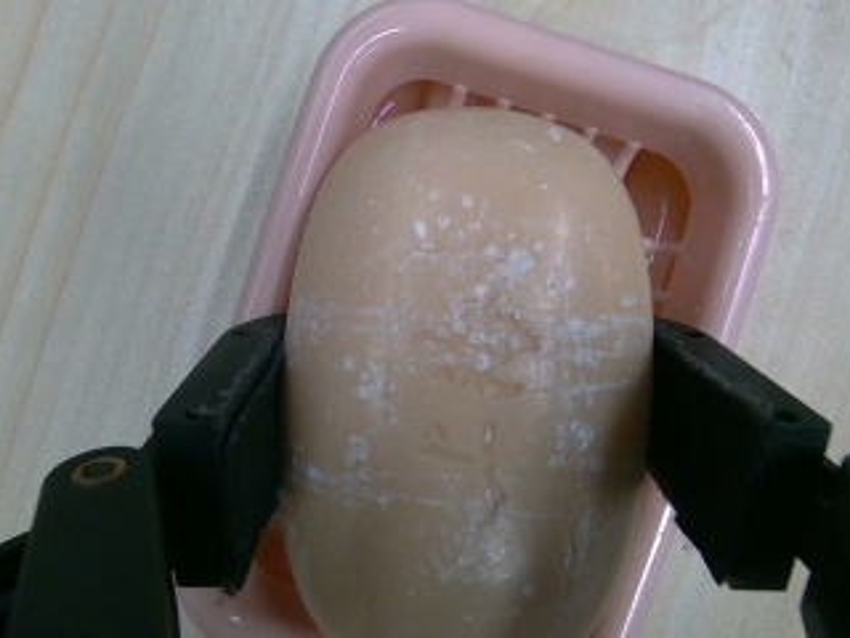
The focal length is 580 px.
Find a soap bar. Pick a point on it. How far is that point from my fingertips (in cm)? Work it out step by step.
Where the fingertips would meet: pixel (458, 357), depth ≈ 11.4 cm
Soap bar: pixel (468, 336), depth ≈ 7.4 cm
Ahead = object depth − fingertip depth = 7.4 − 11.4 = -4.0 cm
Right of the fingertips ≈ -0.2 cm
Down from the fingertips ≈ -0.5 cm
Straight-line distance = √(ahead² + right² + down²) = √((-4.0)² + (-0.2)² + (-0.5)²) = 4.0 cm
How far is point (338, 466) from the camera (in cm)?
7.6
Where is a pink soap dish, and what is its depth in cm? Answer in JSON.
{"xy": [426, 54], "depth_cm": 10.5}
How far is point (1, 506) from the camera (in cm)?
13.4
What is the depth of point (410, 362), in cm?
7.4
